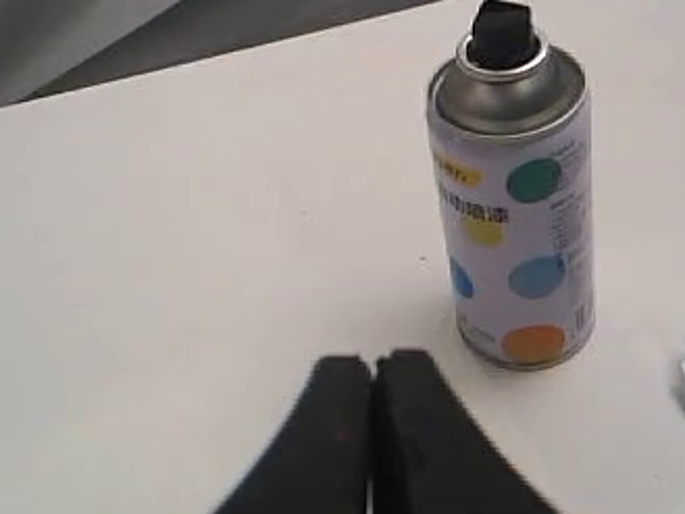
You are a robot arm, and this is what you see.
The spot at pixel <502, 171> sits 35 centimeters from the camera.
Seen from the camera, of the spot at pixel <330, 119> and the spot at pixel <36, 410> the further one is the spot at pixel <330, 119>.
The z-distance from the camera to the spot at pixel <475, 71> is 35 centimeters.
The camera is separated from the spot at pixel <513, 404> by 43 centimeters.
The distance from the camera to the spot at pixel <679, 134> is 52 centimeters.
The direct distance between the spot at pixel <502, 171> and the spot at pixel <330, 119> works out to 24 centimeters.
